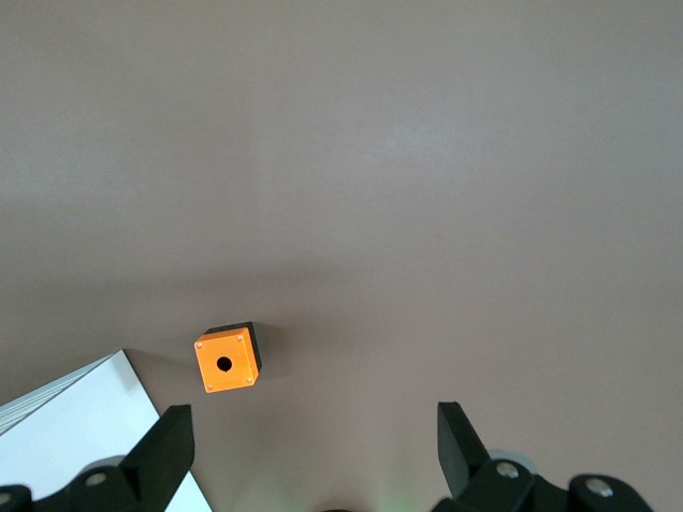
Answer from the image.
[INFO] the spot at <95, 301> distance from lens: 640 mm.
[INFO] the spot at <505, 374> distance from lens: 653 mm.
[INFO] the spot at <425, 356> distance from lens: 649 mm.
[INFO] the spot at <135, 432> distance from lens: 593 mm.
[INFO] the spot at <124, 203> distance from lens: 618 mm.
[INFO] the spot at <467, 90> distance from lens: 589 mm.
